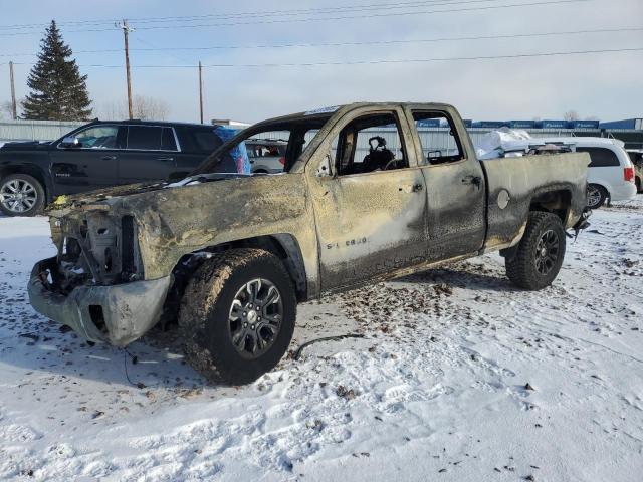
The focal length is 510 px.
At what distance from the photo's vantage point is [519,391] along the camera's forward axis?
3.09m

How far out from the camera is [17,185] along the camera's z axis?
914 centimetres

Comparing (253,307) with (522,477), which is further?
(253,307)

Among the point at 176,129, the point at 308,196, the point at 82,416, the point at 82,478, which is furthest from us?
the point at 176,129

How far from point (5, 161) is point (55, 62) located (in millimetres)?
51145

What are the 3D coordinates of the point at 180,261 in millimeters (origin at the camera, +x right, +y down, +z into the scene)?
(-908, 132, 3248)

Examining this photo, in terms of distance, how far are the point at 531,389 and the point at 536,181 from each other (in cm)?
258

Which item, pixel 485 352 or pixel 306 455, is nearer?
pixel 306 455

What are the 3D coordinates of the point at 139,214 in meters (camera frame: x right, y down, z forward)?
(-1.00, -0.15, 2.78)

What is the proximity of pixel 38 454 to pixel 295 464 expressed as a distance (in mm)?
1253

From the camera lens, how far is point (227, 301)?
9.76 feet

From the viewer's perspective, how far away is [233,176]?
403 cm

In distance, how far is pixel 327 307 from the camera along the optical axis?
4715mm

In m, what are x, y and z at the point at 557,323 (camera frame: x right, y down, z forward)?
(1.98, 0.70, 4.25)

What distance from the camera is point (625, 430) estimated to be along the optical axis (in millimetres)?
2674

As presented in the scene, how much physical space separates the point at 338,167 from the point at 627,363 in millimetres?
2931

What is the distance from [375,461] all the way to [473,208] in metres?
2.68

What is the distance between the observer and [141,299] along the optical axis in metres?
2.80

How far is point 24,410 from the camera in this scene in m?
2.86

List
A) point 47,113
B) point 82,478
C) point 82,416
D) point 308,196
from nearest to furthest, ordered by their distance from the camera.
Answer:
point 82,478 → point 82,416 → point 308,196 → point 47,113

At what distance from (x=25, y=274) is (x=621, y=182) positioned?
1298 centimetres

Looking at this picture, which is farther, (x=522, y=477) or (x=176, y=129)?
(x=176, y=129)

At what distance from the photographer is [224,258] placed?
311 centimetres
